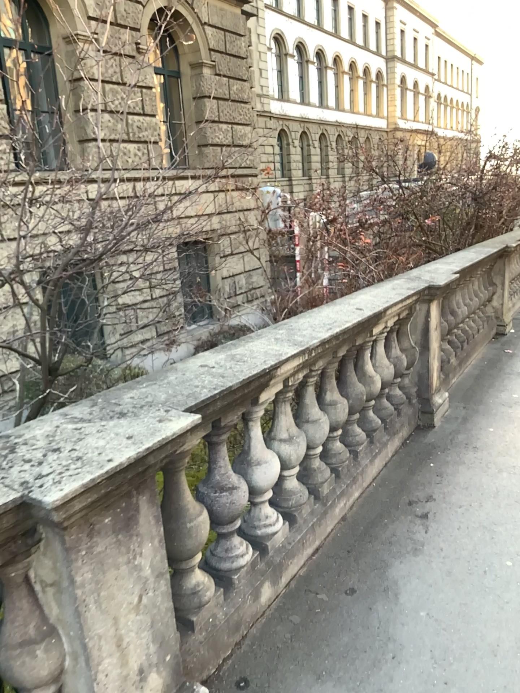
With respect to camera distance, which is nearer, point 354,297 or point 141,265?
point 141,265

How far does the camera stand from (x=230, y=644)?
212 centimetres

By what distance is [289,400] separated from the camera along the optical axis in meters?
2.66

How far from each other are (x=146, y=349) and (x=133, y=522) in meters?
1.01

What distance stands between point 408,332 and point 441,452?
0.81 meters

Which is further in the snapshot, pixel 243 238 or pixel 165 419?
pixel 243 238

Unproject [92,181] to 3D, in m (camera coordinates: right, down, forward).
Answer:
(-0.59, -0.56, 2.06)

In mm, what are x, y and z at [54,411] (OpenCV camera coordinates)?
(-590, 209, 1672)

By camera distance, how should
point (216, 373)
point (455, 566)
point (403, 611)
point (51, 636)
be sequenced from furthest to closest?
point (455, 566)
point (403, 611)
point (216, 373)
point (51, 636)

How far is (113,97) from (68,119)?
7.7 inches

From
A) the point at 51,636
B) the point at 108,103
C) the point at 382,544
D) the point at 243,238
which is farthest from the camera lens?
the point at 243,238

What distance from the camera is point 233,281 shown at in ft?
10.4

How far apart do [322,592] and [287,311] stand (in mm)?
2128

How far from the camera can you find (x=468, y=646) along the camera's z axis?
2.12 metres

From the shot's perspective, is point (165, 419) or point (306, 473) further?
point (306, 473)

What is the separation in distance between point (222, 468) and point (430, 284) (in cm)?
238

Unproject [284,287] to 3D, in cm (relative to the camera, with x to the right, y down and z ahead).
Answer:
(19, -38, 423)

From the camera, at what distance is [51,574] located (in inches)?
56.0

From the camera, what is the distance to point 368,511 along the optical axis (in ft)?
9.98

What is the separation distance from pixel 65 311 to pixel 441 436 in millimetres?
2788

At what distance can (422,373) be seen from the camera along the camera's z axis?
13.8 ft

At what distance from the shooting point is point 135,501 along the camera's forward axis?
1533 mm

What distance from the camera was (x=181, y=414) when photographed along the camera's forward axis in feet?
5.36
